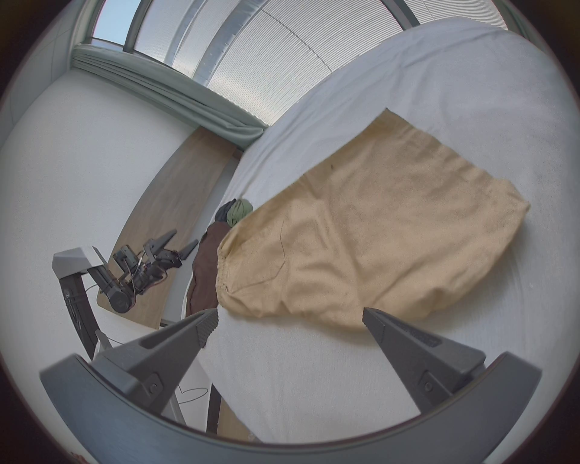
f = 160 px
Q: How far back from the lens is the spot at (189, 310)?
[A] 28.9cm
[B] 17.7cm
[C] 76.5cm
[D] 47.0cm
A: D
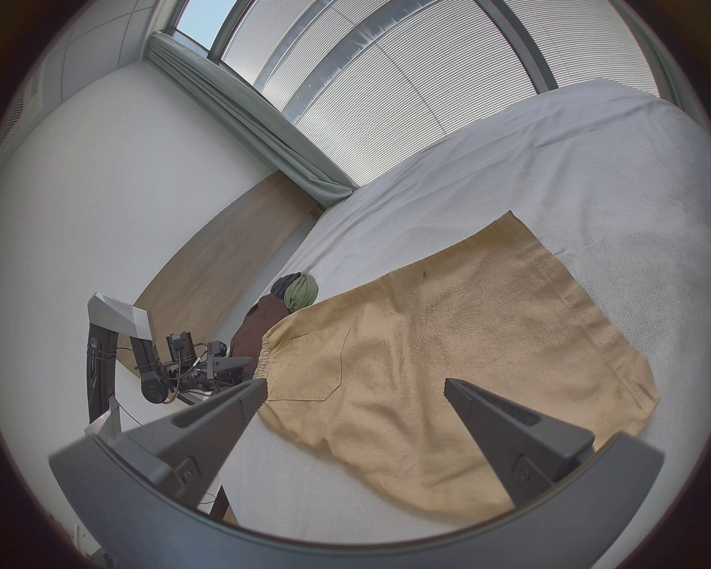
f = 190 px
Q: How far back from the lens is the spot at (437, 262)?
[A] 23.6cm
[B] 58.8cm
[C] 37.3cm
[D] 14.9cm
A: A
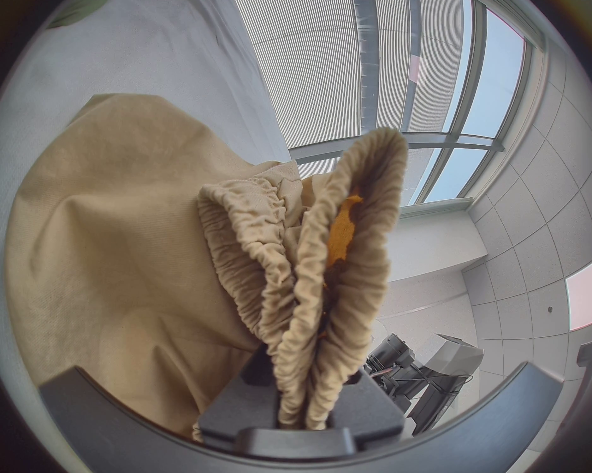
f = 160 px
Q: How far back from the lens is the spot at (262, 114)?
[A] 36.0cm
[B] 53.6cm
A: B
